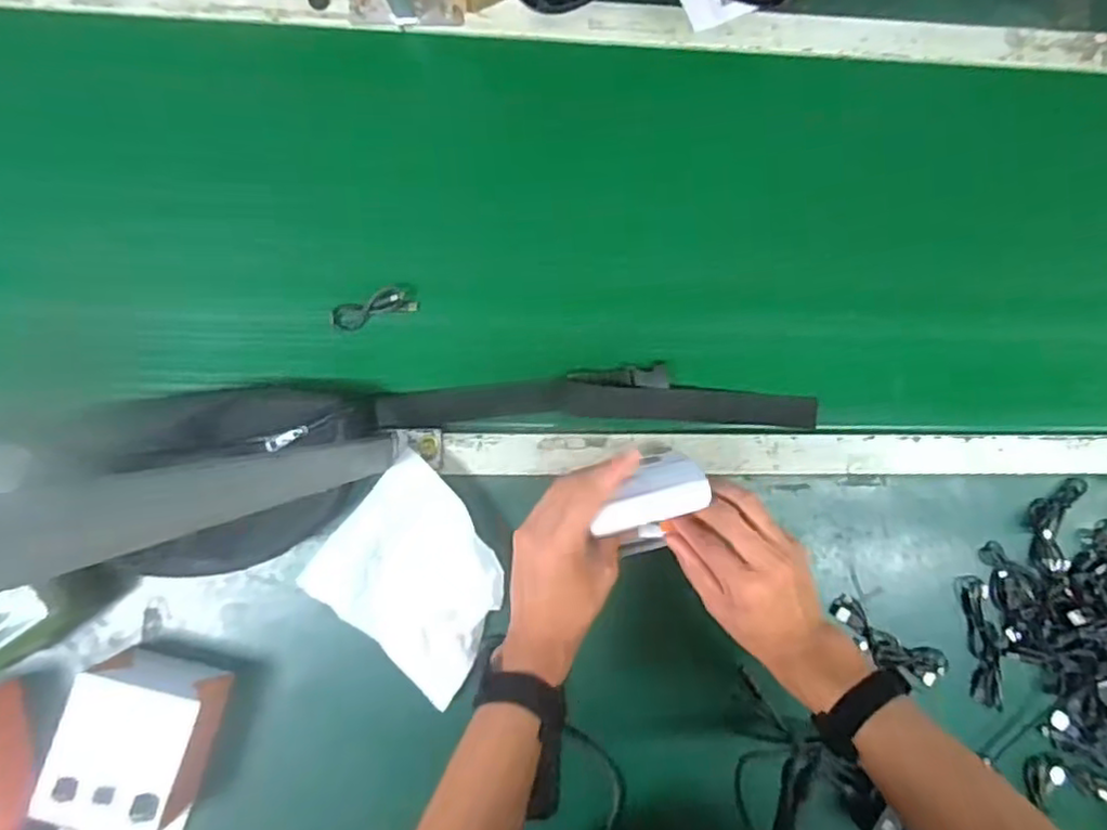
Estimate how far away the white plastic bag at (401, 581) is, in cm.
63.0
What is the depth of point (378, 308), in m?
0.66
